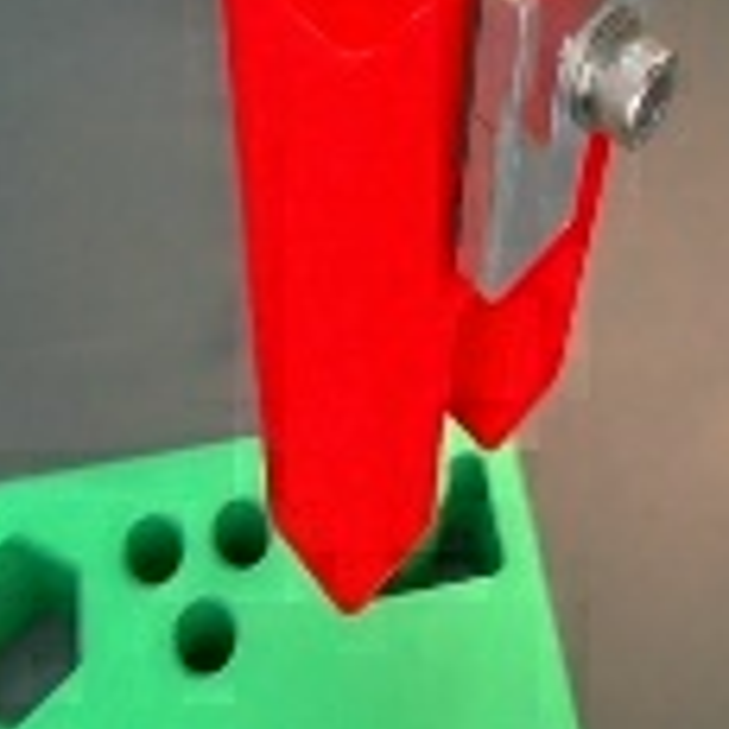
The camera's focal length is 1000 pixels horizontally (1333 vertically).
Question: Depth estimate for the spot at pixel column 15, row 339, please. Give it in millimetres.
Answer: 449 mm

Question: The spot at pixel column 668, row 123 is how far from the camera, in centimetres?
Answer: 51.4 cm

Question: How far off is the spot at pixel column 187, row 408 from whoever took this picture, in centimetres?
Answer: 43.5 cm

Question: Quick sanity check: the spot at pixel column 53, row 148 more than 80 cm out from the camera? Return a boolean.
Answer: False

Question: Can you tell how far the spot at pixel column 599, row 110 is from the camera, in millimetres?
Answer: 111 mm

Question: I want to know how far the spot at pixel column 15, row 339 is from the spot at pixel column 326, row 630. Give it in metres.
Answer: 0.195 m

